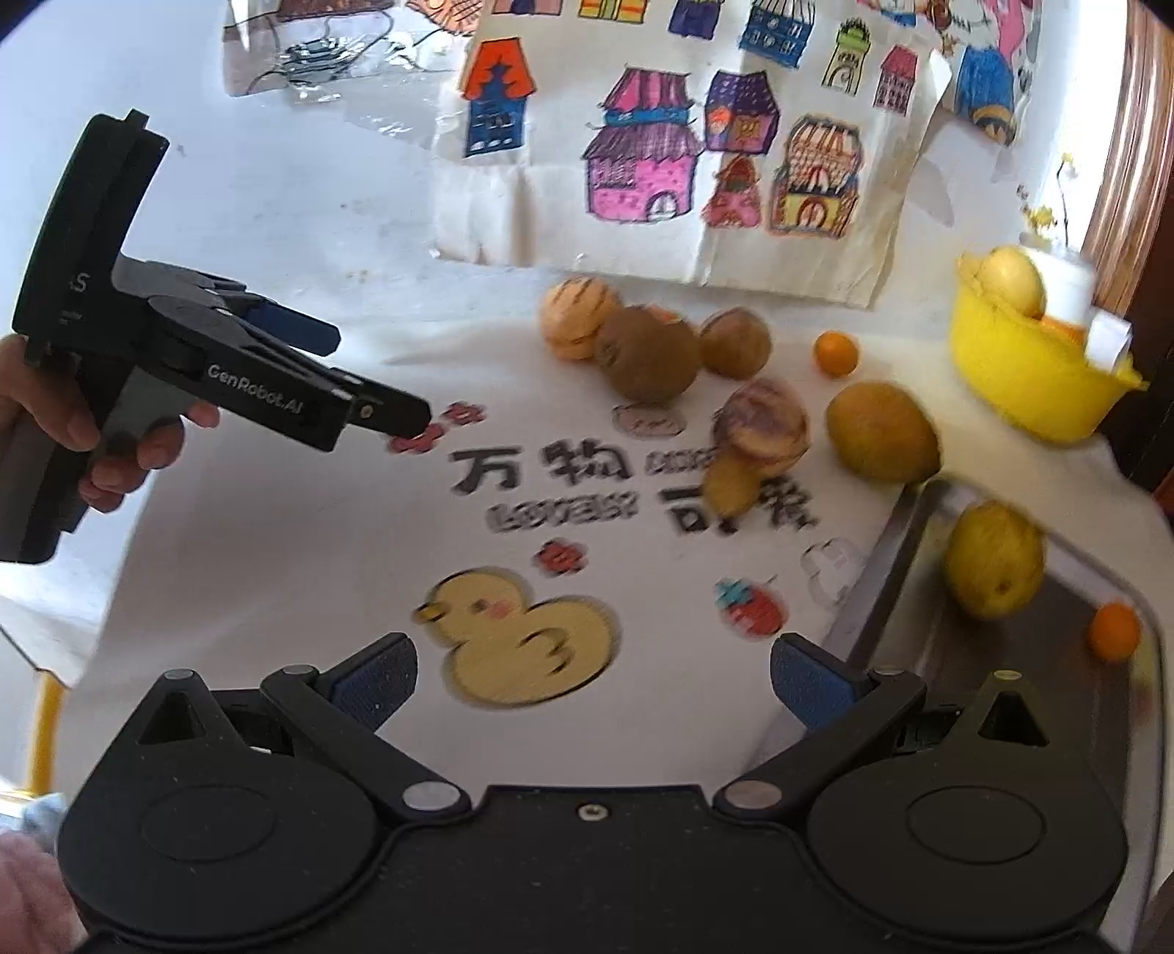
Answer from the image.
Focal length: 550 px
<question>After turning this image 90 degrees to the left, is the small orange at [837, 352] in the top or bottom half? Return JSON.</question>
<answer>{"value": "top"}</answer>
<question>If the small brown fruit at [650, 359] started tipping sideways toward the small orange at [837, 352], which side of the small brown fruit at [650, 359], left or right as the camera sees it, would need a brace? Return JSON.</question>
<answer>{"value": "right"}</answer>
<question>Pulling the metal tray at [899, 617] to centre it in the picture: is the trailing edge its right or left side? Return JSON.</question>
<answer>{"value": "right"}</answer>
